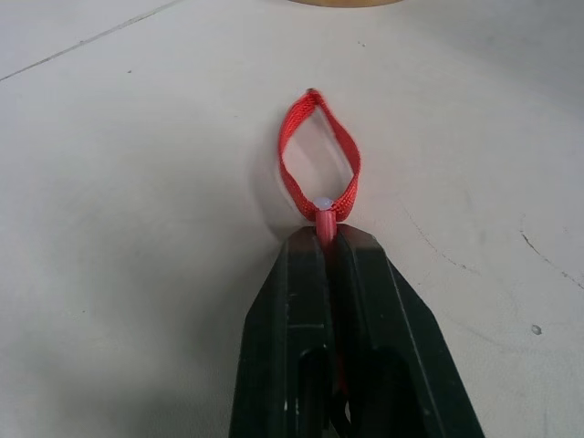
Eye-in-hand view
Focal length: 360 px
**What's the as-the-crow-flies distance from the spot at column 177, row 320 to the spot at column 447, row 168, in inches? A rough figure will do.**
It's about 4 in.

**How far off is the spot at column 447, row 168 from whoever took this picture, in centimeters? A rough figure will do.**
It's 11 cm away.

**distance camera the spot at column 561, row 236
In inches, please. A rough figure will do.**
Maybe 4 in.

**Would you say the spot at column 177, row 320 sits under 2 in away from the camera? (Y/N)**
N

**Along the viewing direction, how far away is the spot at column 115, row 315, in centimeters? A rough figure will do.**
It's about 9 cm away.

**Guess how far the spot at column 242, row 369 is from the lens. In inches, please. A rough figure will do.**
I'd estimate 2 in.

